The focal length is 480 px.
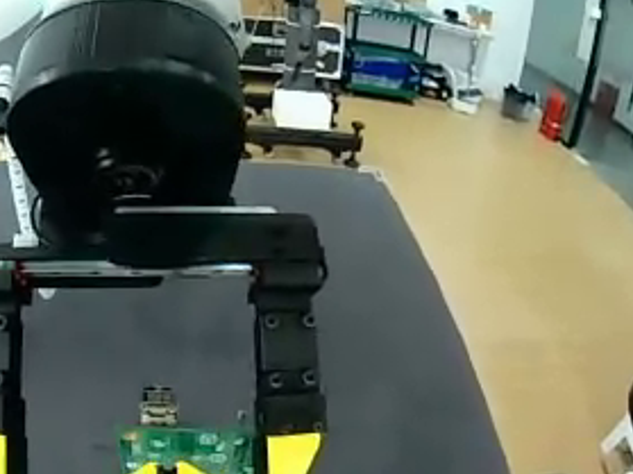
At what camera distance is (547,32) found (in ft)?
13.337

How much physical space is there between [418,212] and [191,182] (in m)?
2.257

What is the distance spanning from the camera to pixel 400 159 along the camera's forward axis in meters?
2.820

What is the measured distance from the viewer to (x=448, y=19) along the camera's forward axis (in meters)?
3.899

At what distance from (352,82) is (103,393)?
11.895 ft

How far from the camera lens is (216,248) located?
162mm

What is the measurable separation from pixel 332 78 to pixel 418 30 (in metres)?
1.282

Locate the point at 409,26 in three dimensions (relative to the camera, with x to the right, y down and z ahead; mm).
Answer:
(892, -1807, 3830)

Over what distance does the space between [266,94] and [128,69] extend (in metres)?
2.650

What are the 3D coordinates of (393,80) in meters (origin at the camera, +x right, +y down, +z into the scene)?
(0.682, -1.275, 3.779)

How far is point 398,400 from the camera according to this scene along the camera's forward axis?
1.286 feet

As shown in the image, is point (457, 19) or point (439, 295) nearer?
point (439, 295)

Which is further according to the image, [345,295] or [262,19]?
[262,19]

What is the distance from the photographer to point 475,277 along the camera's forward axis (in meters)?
1.972

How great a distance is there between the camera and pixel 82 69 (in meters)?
0.112

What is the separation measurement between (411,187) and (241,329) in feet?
7.288

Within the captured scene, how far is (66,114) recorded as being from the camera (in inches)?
4.69

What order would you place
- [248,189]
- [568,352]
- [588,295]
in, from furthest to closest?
1. [588,295]
2. [568,352]
3. [248,189]

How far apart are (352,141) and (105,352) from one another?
2.103 meters

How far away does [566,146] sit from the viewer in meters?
3.921

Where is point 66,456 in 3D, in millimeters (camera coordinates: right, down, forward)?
(-174, 159, 284)

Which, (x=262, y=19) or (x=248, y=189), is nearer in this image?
(x=248, y=189)

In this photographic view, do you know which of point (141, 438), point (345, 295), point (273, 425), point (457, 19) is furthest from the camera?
point (457, 19)
